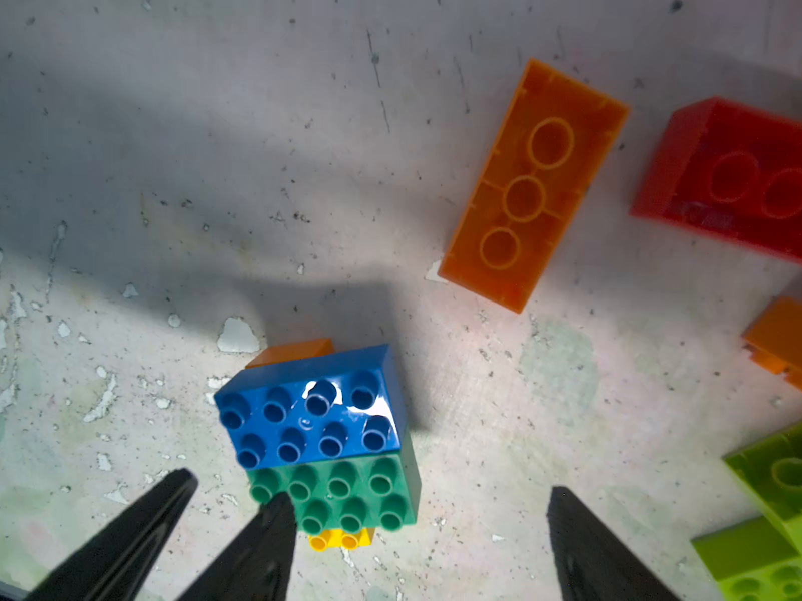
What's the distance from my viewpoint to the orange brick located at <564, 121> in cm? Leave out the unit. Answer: 10.2
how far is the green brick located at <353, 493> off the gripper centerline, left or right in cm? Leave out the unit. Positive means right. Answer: -2.3
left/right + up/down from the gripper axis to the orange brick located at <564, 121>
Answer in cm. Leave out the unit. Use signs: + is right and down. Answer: 4.4, -9.0
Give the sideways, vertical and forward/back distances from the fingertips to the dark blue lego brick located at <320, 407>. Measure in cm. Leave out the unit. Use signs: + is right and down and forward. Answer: -3.3, -0.8, 2.7
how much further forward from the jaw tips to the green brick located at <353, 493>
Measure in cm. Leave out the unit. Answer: 2.3
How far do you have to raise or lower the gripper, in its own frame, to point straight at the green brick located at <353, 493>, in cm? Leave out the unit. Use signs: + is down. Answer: 2.7
